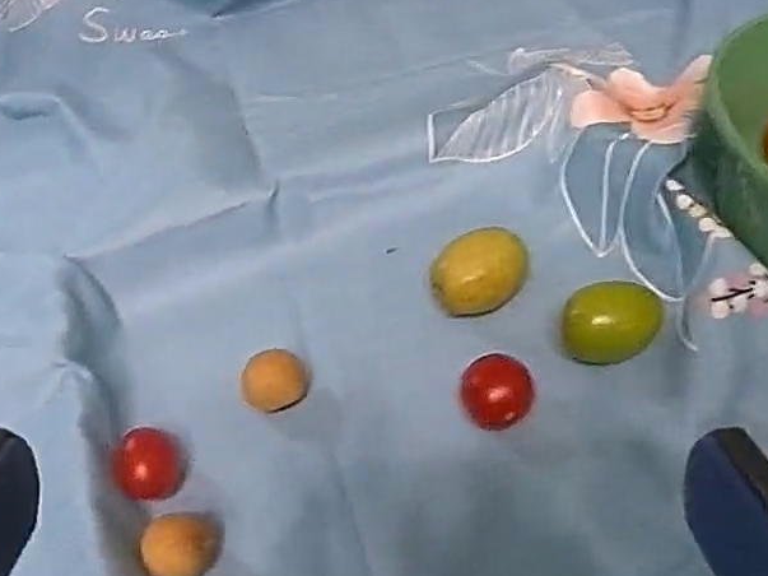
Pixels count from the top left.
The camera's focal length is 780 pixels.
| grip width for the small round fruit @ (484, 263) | 4.4 cm |
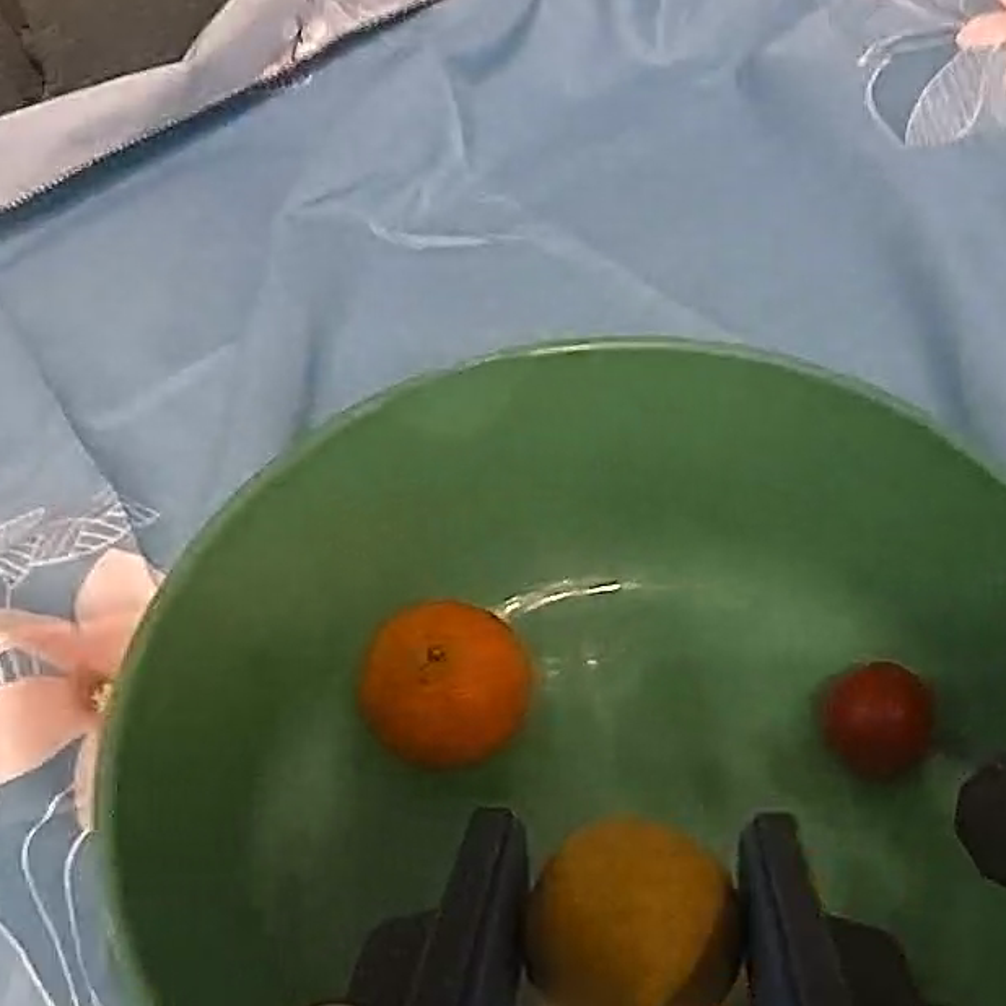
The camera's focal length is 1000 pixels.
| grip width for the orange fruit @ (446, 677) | 4.1 cm |
